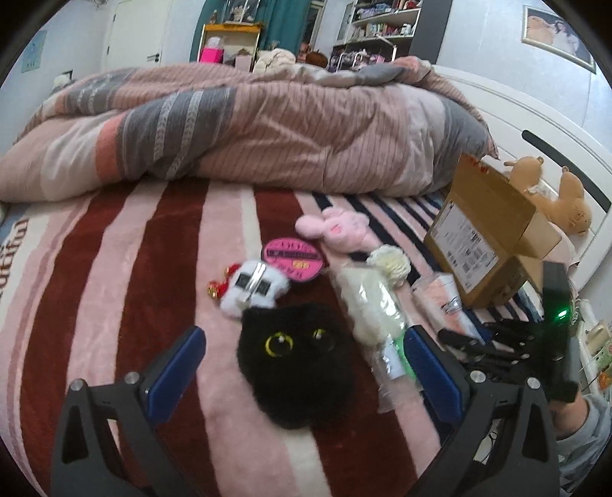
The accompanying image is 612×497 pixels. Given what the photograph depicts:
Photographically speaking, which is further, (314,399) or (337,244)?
(337,244)

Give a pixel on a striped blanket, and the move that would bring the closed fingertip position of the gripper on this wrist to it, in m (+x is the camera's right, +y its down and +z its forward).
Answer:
(115, 268), offset (-0.208, -0.024, 0.065)

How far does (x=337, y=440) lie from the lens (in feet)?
0.451

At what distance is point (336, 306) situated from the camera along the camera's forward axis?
238 mm

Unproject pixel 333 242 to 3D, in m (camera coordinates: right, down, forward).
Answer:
(0.035, -0.020, 0.286)

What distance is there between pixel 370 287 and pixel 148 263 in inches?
9.26

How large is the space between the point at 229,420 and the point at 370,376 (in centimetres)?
12.4

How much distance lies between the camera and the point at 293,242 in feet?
0.890

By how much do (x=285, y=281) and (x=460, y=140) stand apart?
587 mm

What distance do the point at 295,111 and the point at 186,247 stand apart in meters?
0.271

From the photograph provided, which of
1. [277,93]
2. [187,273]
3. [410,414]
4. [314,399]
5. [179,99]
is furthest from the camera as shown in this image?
[277,93]

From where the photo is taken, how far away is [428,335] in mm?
95

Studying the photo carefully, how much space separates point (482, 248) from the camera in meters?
0.252

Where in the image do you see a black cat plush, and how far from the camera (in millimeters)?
(295,359), 140 millimeters

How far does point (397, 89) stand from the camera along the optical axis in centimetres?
41.6

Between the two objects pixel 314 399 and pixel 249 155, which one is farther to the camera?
pixel 249 155

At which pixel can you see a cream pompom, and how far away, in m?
(388, 262), 0.272 m

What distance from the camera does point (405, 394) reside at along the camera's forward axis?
6.85 inches

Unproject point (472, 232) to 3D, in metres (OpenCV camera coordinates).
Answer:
(0.238, -0.037, 0.269)

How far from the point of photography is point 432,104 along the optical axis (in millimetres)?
416

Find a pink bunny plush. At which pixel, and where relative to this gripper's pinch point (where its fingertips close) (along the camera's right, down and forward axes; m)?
(337,228), offset (0.040, -0.073, 0.158)

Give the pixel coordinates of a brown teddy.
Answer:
(566, 199)

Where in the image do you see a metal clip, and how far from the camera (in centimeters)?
(258, 275), 21.2 centimeters
